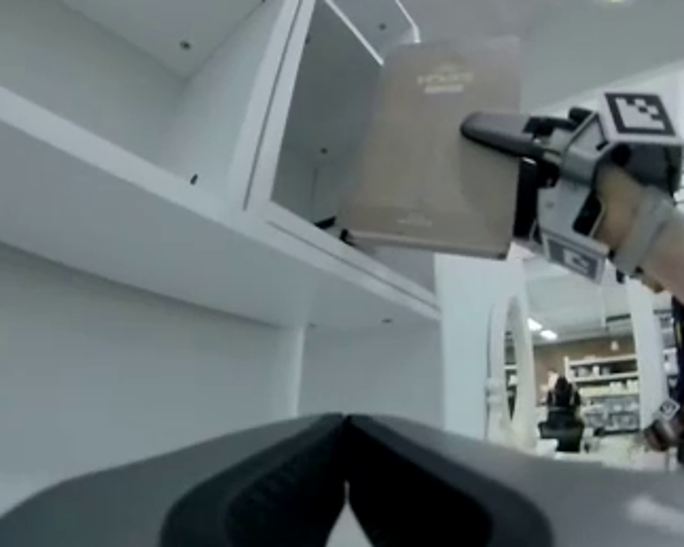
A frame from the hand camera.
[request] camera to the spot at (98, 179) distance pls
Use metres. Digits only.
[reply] 0.129
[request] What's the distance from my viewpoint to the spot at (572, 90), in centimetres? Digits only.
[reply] 387.7
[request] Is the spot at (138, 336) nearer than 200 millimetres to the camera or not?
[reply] no
